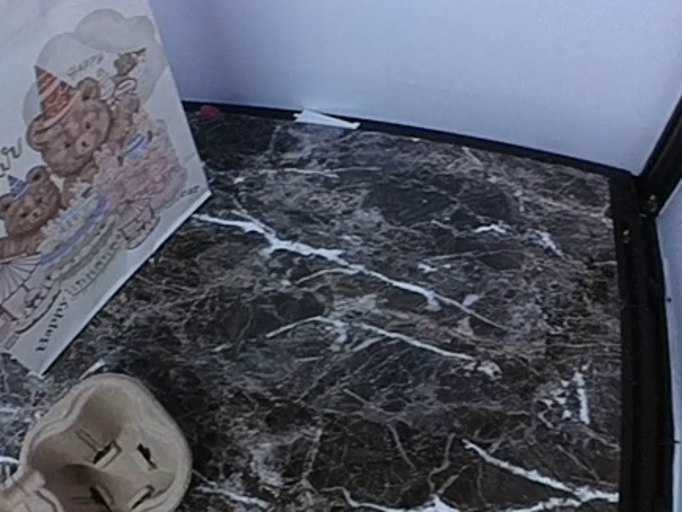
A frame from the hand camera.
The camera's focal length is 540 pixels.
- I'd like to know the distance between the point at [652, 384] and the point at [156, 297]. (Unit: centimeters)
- Approximately 39.3 centimeters.
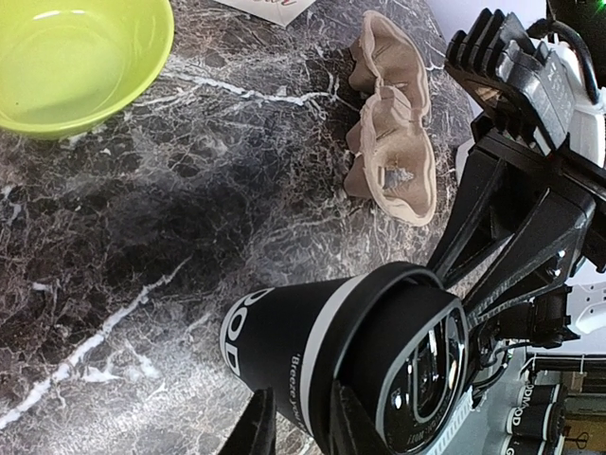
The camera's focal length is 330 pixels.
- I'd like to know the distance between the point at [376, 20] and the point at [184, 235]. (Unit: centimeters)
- Approximately 26.9 centimeters.
